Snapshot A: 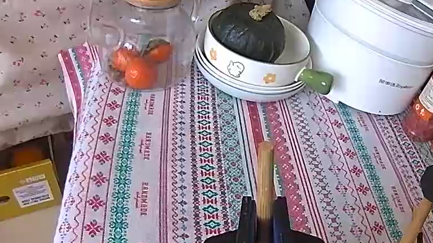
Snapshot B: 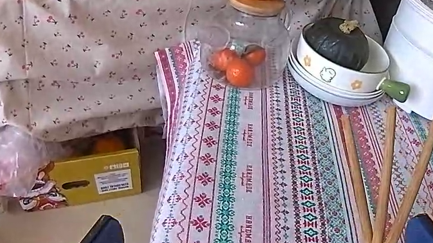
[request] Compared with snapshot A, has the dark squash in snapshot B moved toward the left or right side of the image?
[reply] Right.
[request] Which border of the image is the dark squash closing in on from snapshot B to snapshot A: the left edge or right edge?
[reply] Left edge.
